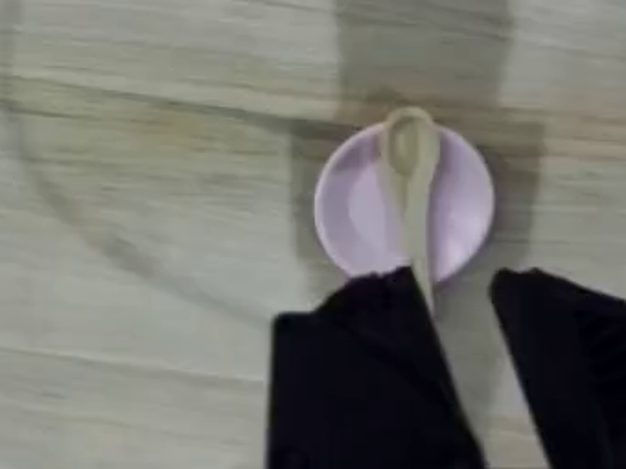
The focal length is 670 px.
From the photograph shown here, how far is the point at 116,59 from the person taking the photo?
0.287 m

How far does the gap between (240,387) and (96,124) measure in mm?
149

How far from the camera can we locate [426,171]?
0.287 m

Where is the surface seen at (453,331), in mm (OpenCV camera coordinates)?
(69, 48, 331)

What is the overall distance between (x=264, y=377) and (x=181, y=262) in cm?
7.5

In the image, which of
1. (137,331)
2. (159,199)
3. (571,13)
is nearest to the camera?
(571,13)

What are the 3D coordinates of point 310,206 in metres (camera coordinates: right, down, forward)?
(-0.001, -0.013, 0.309)

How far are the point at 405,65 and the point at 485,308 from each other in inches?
4.84

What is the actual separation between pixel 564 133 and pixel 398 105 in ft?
0.242

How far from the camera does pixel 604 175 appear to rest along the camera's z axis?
0.993 feet

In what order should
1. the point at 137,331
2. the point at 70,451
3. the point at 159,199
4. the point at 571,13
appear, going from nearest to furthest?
the point at 571,13, the point at 159,199, the point at 137,331, the point at 70,451

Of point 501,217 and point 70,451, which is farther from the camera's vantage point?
point 70,451

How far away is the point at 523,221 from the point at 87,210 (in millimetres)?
202

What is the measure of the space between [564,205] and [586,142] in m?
0.030

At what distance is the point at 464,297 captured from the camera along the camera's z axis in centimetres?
32.4

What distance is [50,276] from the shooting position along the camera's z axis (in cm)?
32.3

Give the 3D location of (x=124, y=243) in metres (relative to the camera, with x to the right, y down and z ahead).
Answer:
(-0.090, 0.004, 0.317)

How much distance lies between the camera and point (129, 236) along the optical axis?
1.035ft

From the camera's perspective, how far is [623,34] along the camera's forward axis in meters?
0.281

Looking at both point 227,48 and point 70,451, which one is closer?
point 227,48

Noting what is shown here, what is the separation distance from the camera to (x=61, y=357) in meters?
0.339

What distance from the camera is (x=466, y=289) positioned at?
32.3 cm

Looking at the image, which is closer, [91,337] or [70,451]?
[91,337]
